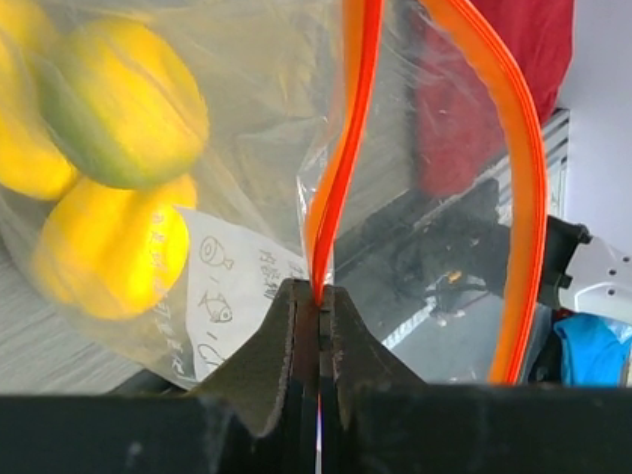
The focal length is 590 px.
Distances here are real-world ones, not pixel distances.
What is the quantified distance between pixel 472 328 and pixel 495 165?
0.221 meters

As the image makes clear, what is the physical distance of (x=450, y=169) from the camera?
2.074 feet

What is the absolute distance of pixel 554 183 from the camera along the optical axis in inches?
33.50

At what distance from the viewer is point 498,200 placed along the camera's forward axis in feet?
2.422

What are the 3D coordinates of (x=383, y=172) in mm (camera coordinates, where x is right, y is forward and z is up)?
(64, 551, 60)

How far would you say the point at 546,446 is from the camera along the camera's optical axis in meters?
0.032

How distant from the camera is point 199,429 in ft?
0.109

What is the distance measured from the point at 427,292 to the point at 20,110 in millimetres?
502

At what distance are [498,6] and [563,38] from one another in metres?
0.145

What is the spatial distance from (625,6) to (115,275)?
0.702 meters

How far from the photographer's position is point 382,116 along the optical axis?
527mm

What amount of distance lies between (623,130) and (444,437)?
0.871m

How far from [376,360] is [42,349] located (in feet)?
1.053

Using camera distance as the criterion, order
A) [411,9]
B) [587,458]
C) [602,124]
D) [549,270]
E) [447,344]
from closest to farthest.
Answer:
[587,458]
[411,9]
[549,270]
[447,344]
[602,124]

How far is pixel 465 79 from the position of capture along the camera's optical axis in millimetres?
597

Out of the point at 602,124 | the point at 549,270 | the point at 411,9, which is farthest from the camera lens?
the point at 602,124

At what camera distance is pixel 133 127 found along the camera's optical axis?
0.231 meters

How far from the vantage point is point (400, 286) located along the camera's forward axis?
0.623 meters

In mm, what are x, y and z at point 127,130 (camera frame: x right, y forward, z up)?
(-73, 230, 42)

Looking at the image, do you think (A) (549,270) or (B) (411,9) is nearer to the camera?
(B) (411,9)

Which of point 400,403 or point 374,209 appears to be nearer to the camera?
point 400,403

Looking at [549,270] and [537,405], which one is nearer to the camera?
[537,405]

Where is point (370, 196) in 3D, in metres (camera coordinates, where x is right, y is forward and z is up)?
(0.050, 0.546, 0.037)
